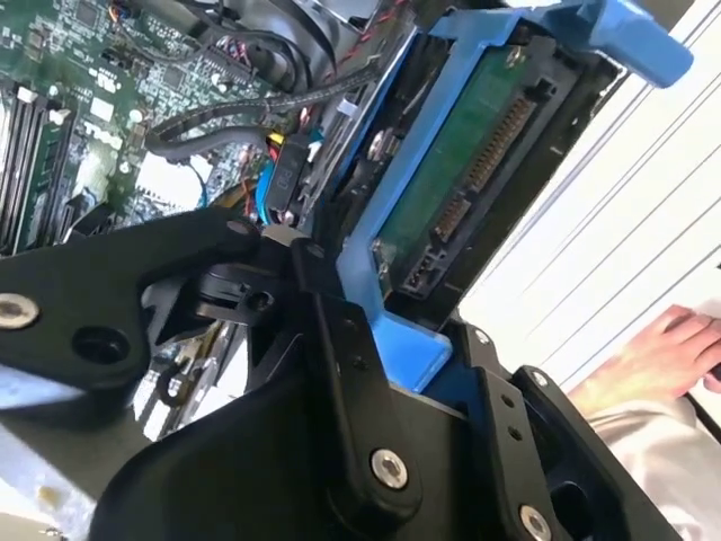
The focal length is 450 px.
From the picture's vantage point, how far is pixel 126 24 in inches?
11.17

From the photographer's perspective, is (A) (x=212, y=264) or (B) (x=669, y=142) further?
(B) (x=669, y=142)

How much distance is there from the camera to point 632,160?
1.115ft

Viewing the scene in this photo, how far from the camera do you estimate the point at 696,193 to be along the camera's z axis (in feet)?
1.158

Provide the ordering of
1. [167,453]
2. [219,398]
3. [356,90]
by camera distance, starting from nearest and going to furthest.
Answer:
1. [167,453]
2. [356,90]
3. [219,398]

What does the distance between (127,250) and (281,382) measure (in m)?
0.038

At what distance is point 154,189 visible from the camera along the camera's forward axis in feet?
1.105

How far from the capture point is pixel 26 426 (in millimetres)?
59

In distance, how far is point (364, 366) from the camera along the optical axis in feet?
0.271

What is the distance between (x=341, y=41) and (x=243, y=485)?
300 mm

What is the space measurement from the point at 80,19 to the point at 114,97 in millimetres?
48

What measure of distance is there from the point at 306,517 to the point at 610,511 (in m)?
0.061

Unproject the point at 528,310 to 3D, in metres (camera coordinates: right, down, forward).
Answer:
(0.159, 0.039, 0.416)

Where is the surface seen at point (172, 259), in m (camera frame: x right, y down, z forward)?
(-0.036, -0.002, 0.087)

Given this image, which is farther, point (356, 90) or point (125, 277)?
point (356, 90)

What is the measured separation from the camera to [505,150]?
99 millimetres

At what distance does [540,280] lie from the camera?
39.8 centimetres

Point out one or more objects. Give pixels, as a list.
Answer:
- disk (468, 168)
